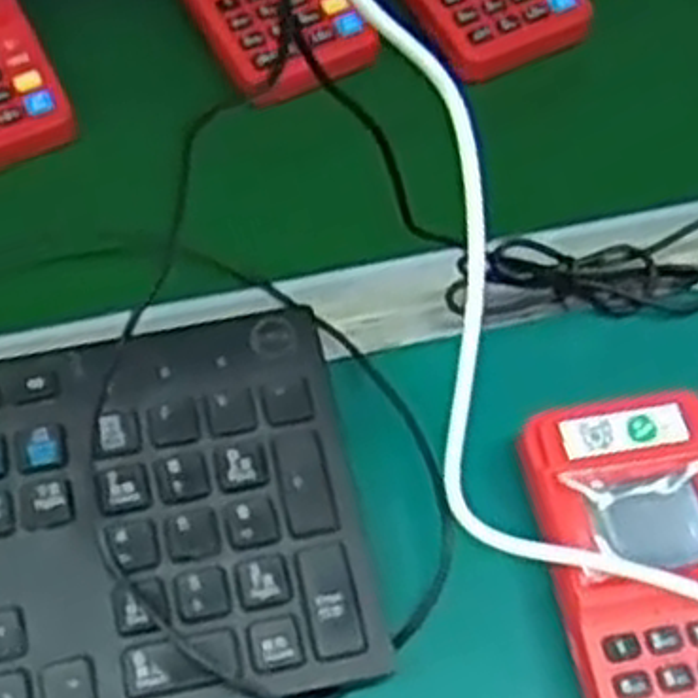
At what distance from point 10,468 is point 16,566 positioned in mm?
32

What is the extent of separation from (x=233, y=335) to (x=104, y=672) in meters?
0.117

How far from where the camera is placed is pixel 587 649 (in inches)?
15.89

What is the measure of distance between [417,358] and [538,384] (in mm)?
43

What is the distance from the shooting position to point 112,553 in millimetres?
415

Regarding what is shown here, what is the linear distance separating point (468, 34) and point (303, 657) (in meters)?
0.259

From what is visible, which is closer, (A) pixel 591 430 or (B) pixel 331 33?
(A) pixel 591 430

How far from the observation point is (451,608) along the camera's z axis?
1.374 ft

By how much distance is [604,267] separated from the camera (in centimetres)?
47.1

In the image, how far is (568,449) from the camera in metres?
0.430

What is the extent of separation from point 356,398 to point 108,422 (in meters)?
0.083

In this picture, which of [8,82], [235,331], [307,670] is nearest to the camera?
[307,670]

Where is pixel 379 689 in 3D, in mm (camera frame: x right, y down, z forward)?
(9, 104, 417)

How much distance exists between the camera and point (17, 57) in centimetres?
51.8

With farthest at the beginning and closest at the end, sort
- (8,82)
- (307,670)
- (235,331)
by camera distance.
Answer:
1. (8,82)
2. (235,331)
3. (307,670)

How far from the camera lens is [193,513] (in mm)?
422

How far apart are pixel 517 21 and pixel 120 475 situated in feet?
0.816

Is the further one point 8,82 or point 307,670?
point 8,82

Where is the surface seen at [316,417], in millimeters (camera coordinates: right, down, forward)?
(-11, 22, 436)

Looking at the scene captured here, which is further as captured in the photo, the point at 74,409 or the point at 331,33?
the point at 331,33

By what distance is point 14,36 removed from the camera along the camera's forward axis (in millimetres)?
524

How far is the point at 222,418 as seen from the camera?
43.4 cm

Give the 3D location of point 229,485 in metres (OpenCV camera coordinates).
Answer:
(-0.038, 0.043, 0.426)
